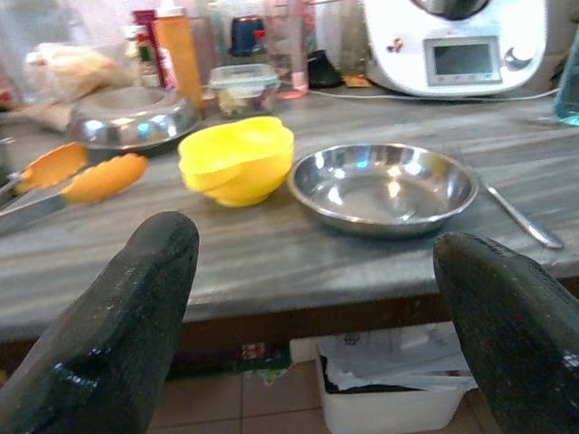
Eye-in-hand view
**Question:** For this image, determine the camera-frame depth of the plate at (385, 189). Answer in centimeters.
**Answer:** The plate at (385, 189) sits about 35.3 centimeters away.

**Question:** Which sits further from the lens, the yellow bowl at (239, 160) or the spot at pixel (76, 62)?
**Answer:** The spot at pixel (76, 62).

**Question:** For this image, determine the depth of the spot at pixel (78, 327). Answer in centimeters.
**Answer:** I'd estimate 5.8 centimeters.

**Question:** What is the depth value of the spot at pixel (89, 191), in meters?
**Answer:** Estimated at 0.358 meters.

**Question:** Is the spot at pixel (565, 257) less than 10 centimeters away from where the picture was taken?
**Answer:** Nope.

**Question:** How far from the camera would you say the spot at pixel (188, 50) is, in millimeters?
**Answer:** Roughly 548 millimeters.

